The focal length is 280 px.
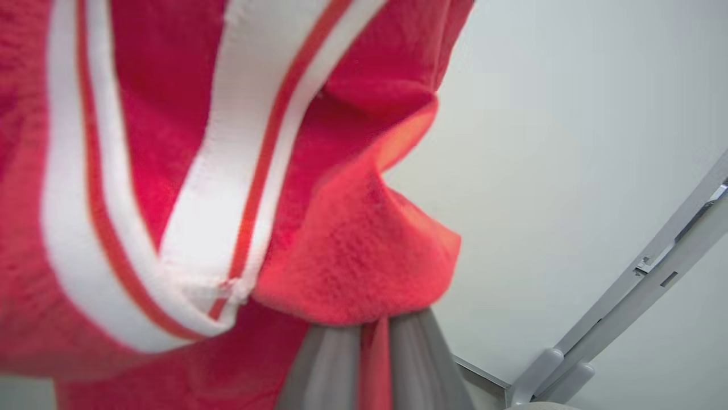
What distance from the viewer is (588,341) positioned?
22.24 inches

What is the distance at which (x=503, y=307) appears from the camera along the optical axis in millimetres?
608

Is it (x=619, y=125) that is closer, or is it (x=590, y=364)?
(x=619, y=125)

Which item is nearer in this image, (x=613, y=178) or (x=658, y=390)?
(x=613, y=178)

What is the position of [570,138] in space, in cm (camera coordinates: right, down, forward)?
(35.8, -11.4, 47.0)

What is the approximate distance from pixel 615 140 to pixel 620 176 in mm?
63

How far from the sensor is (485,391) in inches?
28.22

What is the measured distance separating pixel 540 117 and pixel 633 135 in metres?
0.144

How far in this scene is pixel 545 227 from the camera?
529mm

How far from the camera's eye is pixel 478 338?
656 mm

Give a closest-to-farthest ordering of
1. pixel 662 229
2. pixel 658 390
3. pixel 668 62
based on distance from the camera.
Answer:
pixel 668 62, pixel 662 229, pixel 658 390

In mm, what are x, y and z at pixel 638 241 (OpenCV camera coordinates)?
(494, 66, 480)

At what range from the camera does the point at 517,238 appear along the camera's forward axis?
0.554m

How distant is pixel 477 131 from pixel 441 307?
16.30 inches

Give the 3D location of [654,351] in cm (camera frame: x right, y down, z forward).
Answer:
(58.0, 29.3, 52.0)

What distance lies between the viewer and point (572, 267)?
0.533m

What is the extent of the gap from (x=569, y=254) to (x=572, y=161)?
0.592 ft

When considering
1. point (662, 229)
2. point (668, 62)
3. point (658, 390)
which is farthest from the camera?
point (658, 390)

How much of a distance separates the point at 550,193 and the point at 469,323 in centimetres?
34.6

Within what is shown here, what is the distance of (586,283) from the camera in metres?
0.533

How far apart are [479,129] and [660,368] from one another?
60.9 cm

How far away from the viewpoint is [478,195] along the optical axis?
55.6 centimetres

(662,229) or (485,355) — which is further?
(485,355)
